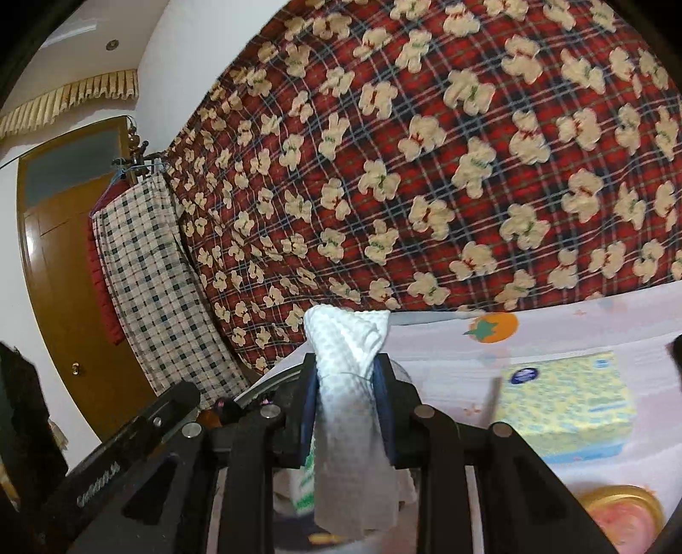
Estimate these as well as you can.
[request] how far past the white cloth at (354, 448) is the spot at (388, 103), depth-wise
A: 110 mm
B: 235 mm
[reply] B
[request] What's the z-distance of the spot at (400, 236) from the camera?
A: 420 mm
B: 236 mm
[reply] A
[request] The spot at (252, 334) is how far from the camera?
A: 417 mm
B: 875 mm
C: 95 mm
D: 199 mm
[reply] B
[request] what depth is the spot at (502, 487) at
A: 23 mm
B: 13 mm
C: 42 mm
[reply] C
